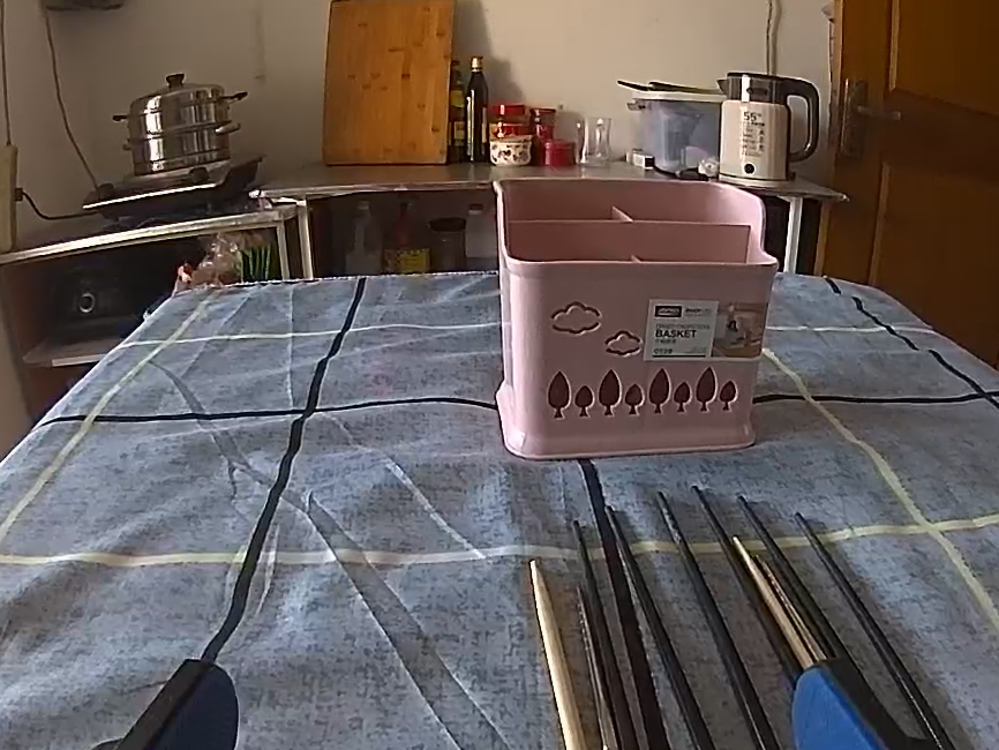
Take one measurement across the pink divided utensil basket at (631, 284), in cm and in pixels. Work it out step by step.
Real span ≈ 14.3 cm
Edge pixels: (502, 318), (765, 315)
Span in pixels = sqrt((765 - 502)^2 + (318 - 315)^2) = 263 px
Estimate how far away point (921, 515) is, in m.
0.33
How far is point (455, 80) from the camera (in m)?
1.54
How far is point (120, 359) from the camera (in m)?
0.53
